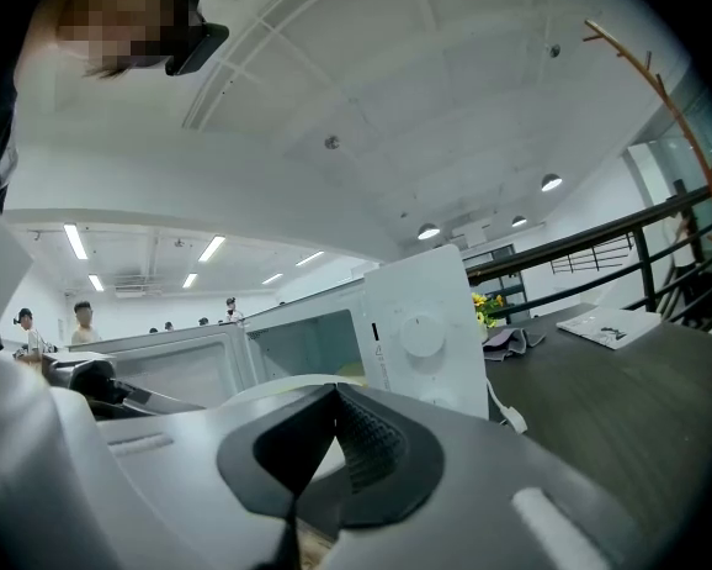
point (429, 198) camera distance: 14.0 ft
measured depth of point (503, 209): 15.9 ft
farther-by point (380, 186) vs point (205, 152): 7.1 ft
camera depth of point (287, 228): 8.1 ft
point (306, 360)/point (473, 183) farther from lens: Point (473, 183)
